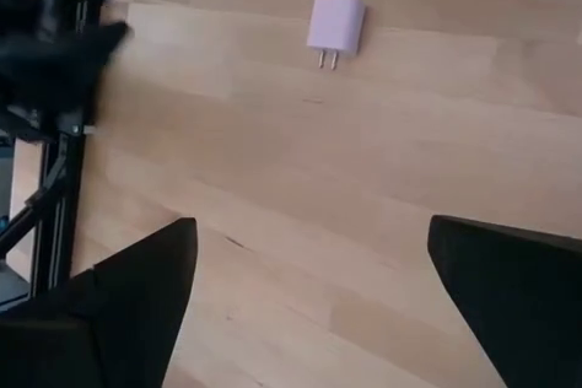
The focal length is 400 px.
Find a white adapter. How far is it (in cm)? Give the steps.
Location: (338, 10)
Edge pixels: (309, 27), (360, 36)
Span in the image = sqrt((360 - 309)^2 + (36 - 27)^2) = 52 px
Physical span ≈ 4.5 cm
Distance = focal length * physical span / span in the image = 400 * 4.5 / 52 = 34.6 cm
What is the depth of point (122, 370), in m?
0.066
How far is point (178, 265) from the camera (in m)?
0.090
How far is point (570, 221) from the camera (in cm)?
27.6
